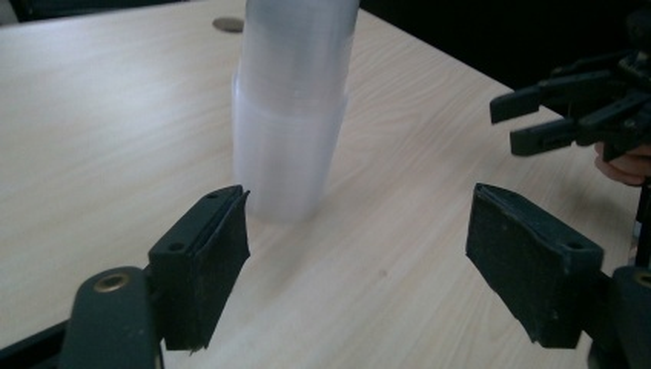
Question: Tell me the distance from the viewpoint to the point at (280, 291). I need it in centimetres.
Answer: Roughly 21.8 cm from the viewpoint.

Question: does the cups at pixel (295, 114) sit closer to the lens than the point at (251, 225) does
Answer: yes

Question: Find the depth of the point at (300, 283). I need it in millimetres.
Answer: That's 225 mm.

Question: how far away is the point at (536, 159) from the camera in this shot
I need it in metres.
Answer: That's 0.381 m.

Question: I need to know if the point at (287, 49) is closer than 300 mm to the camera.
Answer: yes

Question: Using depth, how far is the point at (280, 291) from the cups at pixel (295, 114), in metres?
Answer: approx 0.114 m

